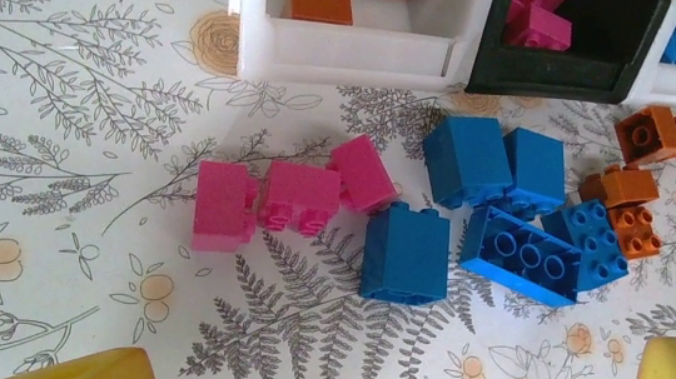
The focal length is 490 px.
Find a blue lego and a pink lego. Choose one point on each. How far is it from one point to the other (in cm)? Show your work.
Blue lego: pixel (404, 264), depth ≈ 21.8 cm
Pink lego: pixel (369, 189), depth ≈ 22.4 cm
Offset across the image ≈ 3.7 cm
Depth offset = 22.4 - 21.8 = 0.6 cm
Total distance = √(offset across the image² + depth offset²) = √(3.7² + 0.6²) = 3.7 cm
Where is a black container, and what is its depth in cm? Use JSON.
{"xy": [616, 10], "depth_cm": 30.6}
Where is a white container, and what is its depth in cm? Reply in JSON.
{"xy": [416, 44], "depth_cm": 24.6}
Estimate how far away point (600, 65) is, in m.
0.295
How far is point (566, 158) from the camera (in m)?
0.320
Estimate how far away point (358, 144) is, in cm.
22.7
